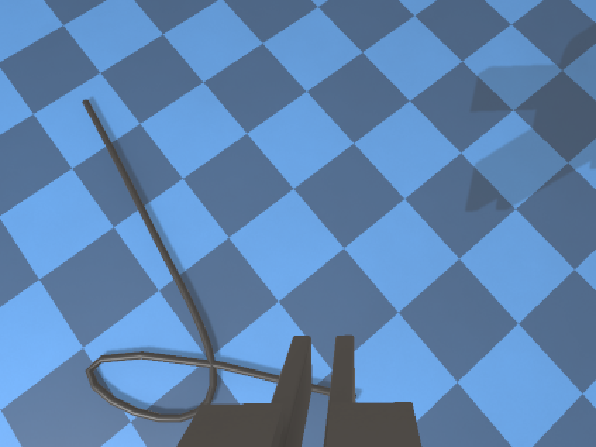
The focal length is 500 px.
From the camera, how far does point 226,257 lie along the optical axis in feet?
0.75

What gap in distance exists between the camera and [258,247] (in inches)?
8.96

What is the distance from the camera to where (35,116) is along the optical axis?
0.25m

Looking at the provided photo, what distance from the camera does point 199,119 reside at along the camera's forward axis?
248mm

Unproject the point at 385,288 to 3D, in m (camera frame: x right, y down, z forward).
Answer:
(0.039, 0.028, 0.218)

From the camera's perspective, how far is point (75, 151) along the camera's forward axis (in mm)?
248

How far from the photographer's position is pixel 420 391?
0.674ft

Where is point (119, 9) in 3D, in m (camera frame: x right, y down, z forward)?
(-0.094, -0.114, 0.269)

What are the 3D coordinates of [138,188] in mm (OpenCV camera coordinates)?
(-73, -17, 240)

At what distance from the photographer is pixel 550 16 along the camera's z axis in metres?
0.25

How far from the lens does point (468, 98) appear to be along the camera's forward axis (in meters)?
0.24

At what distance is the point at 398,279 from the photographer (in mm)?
219
